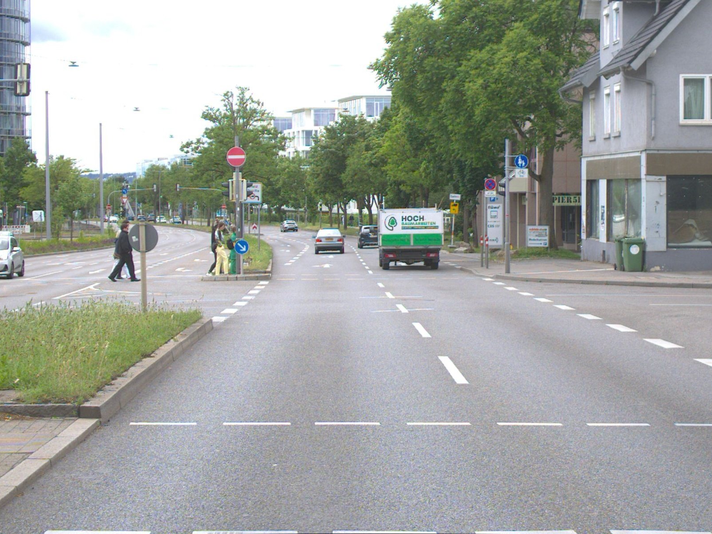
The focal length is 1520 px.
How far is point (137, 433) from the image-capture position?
1120 cm

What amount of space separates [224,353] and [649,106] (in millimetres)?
31504

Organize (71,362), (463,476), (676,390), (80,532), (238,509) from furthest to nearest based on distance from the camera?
(676,390)
(71,362)
(463,476)
(238,509)
(80,532)

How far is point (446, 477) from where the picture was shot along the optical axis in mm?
9444

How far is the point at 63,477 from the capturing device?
30.3ft

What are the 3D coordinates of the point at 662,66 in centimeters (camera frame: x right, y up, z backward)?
(909, 590, -4513)

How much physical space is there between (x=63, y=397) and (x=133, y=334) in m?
4.86

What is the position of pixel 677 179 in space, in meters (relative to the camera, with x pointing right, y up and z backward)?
(9.54, 2.58, -45.21)

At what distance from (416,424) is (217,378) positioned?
388cm

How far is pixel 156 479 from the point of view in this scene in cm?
927

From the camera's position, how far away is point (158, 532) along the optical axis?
768 cm

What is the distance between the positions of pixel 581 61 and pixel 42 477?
177 feet

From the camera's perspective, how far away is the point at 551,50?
197 feet

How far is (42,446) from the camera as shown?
33.2 ft

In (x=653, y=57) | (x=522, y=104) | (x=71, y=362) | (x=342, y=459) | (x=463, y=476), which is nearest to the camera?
(x=463, y=476)

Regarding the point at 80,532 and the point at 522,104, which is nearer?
the point at 80,532

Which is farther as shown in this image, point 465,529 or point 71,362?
point 71,362

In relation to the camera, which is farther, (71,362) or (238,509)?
(71,362)

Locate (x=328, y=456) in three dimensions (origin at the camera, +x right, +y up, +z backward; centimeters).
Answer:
(-18, -125, -1014)

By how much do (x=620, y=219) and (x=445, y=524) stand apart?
44.7 meters

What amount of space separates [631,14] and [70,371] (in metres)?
39.9

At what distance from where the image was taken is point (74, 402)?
11639 millimetres

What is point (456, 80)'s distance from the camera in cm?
6353
